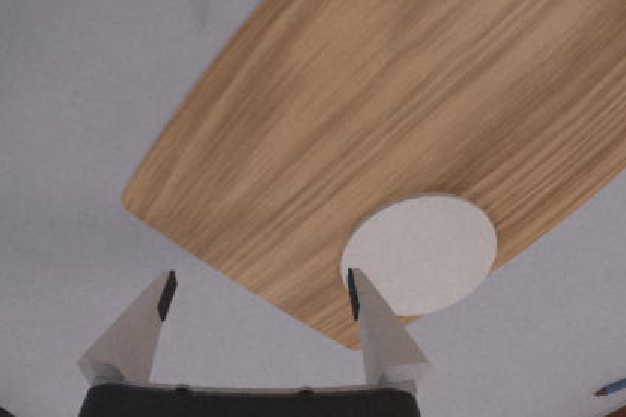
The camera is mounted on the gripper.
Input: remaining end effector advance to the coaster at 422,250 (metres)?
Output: 0.044 metres.
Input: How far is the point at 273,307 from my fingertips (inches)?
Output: 4.0 inches.
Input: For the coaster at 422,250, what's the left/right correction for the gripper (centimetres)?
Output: Right 9.0 centimetres.
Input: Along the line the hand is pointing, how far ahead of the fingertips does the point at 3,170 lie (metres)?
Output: 0.066 metres.
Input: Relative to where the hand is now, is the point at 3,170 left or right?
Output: Left.
